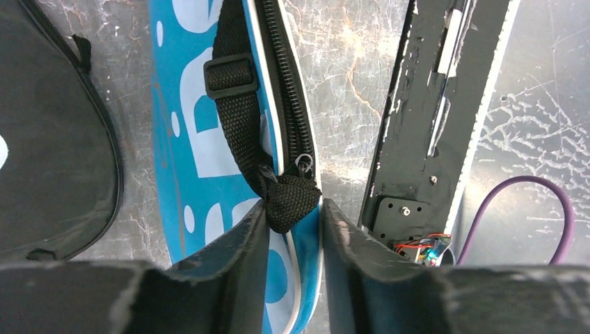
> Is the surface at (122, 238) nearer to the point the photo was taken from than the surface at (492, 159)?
yes
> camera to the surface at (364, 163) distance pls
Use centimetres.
~35.9 cm
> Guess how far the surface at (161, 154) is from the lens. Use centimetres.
~28.0 cm
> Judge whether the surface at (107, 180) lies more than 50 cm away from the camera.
no
